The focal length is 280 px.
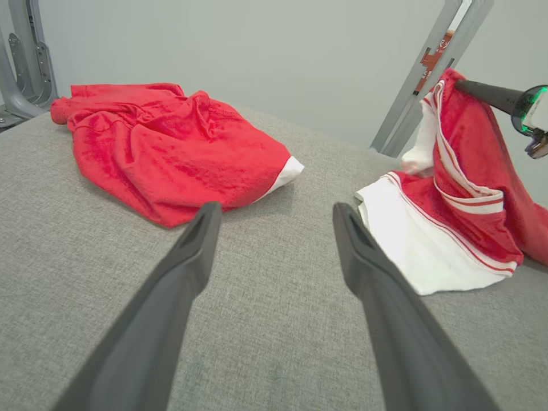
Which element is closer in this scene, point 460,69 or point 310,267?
point 310,267

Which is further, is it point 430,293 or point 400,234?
point 400,234

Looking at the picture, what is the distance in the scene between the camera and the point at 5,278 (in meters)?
0.169

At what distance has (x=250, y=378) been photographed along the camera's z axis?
0.166 m

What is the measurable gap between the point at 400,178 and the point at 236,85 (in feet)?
1.809

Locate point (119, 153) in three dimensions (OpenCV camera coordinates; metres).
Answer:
(-0.126, -0.043, 0.224)

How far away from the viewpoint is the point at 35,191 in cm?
21.8

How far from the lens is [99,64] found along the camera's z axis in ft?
2.487

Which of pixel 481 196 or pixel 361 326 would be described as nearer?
pixel 361 326

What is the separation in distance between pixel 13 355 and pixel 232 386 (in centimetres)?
12.1

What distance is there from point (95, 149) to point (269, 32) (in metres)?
0.553

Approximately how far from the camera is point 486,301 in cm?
24.4

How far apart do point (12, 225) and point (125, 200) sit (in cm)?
7.9

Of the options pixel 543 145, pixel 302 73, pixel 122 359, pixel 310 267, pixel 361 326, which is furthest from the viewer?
pixel 302 73

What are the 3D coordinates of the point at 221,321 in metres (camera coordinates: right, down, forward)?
(-0.034, 0.076, 0.183)

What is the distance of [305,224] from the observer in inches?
10.13

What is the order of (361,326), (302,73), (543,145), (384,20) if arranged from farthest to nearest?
(302,73) > (384,20) > (543,145) > (361,326)

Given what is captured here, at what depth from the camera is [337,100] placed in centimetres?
69.7

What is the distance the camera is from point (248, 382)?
0.164 meters

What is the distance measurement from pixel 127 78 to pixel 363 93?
65.0 centimetres

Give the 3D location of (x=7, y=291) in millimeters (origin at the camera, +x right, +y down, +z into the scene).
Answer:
(-164, 54, 164)

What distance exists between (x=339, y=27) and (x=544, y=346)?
0.637m

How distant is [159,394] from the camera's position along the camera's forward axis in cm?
5.9
